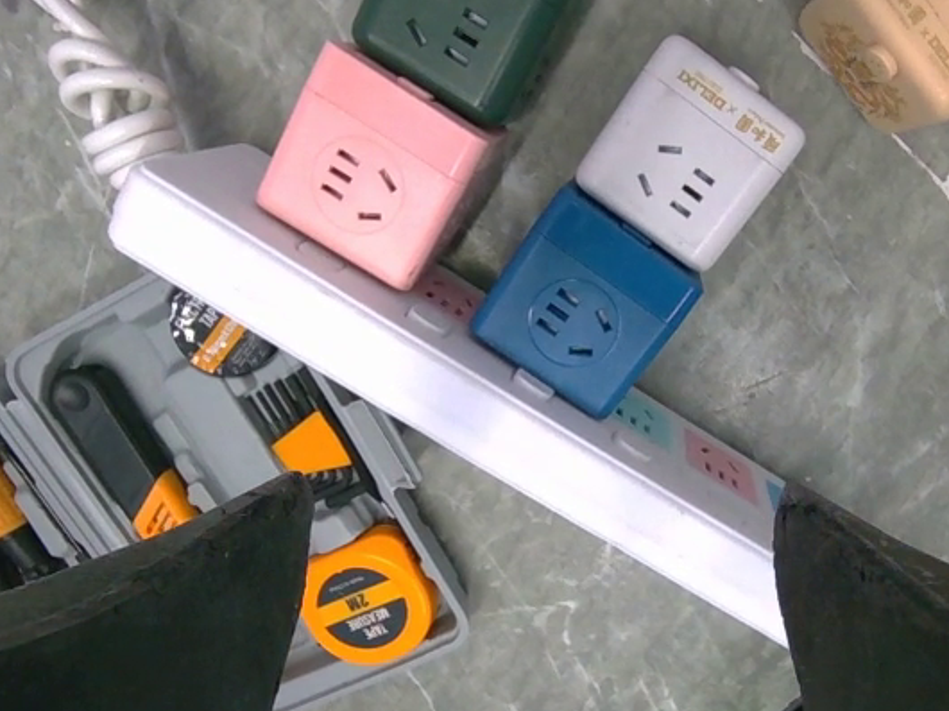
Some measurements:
Identify the one closer to the camera: the grey tool tray or the blue cube plug.

the blue cube plug

Measure how far the grey tool tray seen at (x=115, y=335) and the blue cube plug seen at (x=584, y=308) are from each other. Give it in centimetres. Spell it out.

twenty-one centimetres

Looking at the blue cube plug, how wide is it in centimetres? Spell it out.

six centimetres

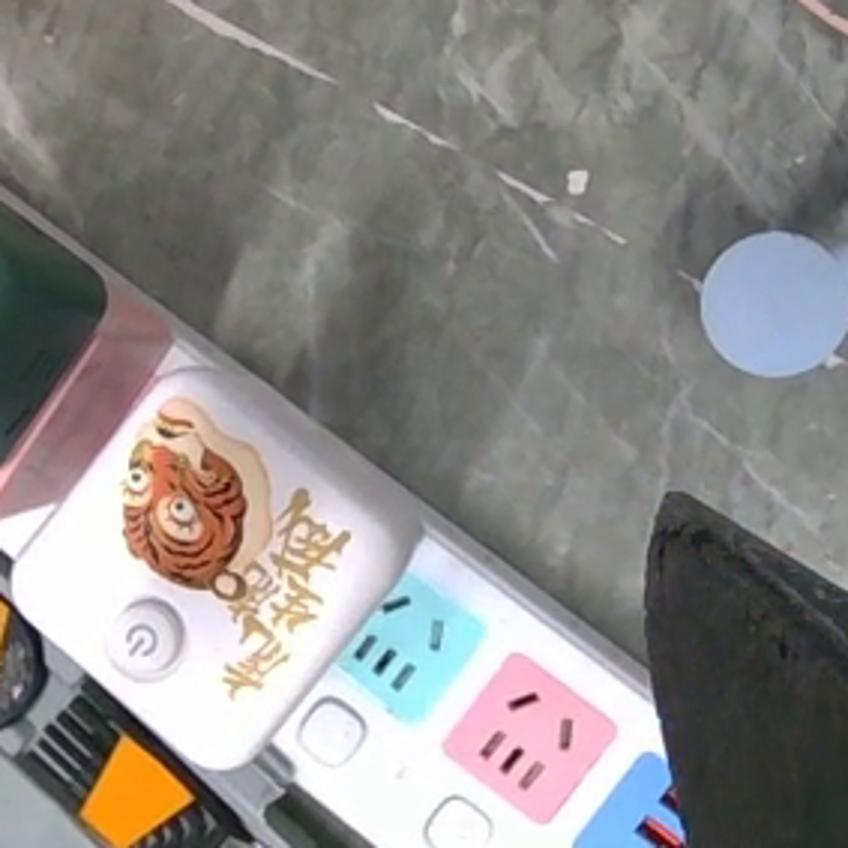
Looking at the socket seen at (x=534, y=738), how wide is it in centimetres? Spell it out.

three centimetres

